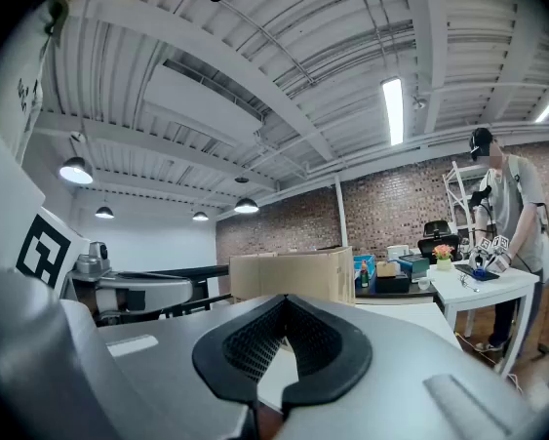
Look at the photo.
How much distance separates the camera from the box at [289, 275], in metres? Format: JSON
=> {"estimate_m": 0.37}
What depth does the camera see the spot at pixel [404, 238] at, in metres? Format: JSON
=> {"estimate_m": 2.15}
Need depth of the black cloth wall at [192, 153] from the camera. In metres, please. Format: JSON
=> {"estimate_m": null}
